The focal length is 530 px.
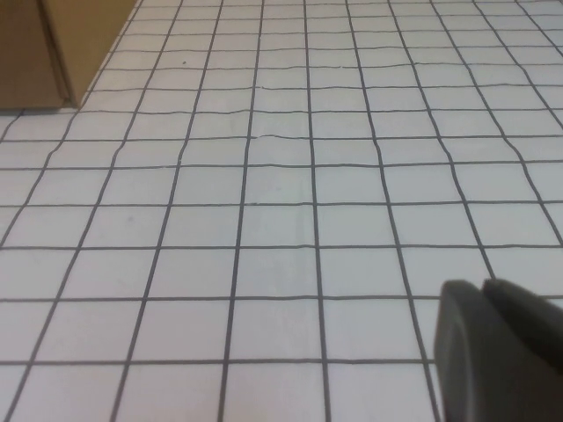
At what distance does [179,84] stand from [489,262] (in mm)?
303

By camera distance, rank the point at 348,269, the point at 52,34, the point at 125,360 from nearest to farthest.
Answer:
the point at 125,360, the point at 348,269, the point at 52,34

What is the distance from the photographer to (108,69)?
0.50 m

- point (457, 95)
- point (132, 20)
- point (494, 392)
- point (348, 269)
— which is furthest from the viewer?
point (132, 20)

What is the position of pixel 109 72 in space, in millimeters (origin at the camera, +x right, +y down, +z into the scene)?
(-152, -133, 492)

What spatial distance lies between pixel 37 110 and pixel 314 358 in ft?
1.06

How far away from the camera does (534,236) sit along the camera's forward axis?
12.54 inches

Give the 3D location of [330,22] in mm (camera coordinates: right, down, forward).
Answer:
(60, -209, 572)

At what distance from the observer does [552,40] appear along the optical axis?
527 mm

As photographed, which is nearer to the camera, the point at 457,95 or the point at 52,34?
the point at 52,34

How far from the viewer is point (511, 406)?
69 mm

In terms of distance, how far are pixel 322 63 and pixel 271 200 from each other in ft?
0.67

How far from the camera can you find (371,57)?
0.51 metres

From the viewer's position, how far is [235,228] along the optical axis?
32.9cm

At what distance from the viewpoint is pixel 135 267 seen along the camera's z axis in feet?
1.01

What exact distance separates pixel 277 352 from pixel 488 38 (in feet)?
1.39

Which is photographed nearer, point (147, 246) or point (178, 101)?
point (147, 246)

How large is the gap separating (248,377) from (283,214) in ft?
0.39

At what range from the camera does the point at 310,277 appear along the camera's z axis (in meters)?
0.30

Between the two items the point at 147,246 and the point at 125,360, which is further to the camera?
the point at 147,246

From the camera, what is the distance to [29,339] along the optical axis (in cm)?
27.2

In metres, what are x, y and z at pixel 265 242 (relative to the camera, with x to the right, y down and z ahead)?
(-0.006, 0.015, 0.319)

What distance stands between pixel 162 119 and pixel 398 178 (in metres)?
0.19
